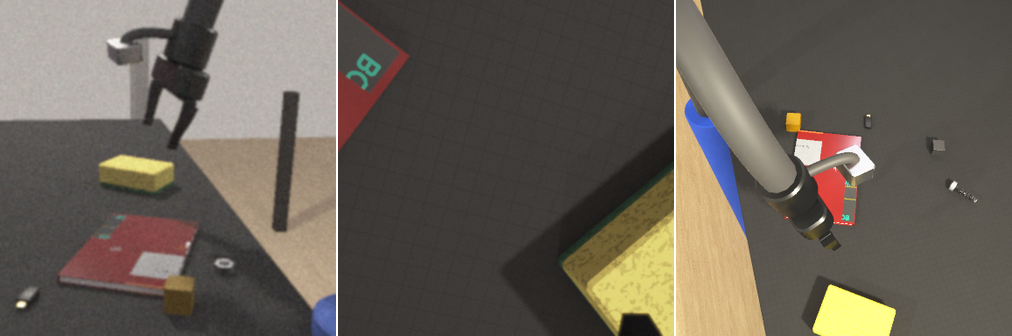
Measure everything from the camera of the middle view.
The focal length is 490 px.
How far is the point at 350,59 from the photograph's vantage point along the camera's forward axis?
20.0cm

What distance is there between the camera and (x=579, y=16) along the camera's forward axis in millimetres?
230

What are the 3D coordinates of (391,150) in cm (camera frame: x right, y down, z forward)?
(-5.1, -0.8, 21.8)

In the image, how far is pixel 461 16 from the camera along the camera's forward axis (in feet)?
0.712

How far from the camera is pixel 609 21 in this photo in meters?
0.233

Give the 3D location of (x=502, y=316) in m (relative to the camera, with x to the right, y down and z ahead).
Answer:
(-0.002, 0.073, 0.241)

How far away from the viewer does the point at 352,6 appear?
0.675 ft

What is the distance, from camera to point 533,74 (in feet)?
0.749

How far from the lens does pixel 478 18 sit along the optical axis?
0.718 ft

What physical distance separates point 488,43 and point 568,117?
0.168 feet

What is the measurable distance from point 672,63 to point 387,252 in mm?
164

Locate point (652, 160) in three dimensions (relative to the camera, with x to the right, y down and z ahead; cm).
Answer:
(7.3, -0.4, 24.9)

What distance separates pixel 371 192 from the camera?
8.59 inches

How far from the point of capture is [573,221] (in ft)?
0.797
